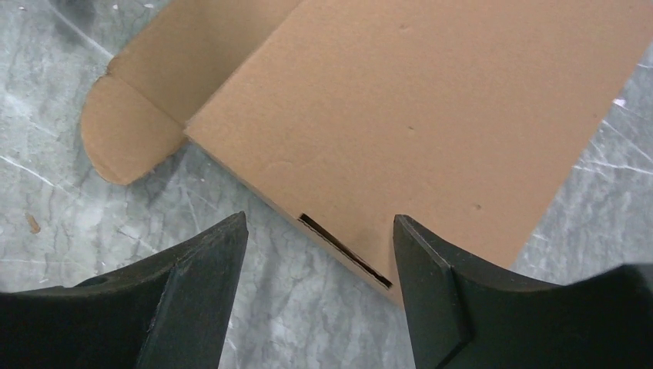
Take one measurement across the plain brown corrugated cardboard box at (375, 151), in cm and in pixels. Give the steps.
True size ≈ 27.5 cm
Edges: (87, 151), (581, 151)
Size in the image = 581 - 87 = 494 px
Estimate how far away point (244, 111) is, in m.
0.141
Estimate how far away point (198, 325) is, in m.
0.095
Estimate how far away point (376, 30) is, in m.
0.161
